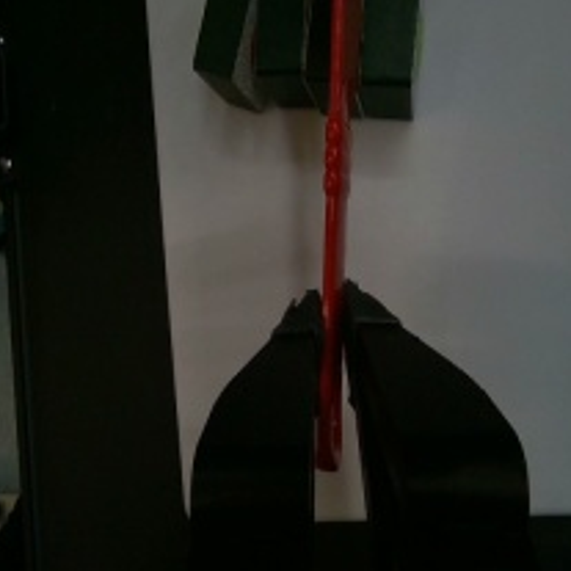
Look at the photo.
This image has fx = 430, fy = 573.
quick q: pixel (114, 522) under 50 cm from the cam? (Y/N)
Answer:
Y
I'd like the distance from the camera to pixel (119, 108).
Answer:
22.7 cm
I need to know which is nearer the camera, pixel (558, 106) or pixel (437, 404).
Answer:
pixel (437, 404)
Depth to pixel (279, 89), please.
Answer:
18.3 cm
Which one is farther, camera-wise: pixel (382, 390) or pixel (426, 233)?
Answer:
pixel (426, 233)
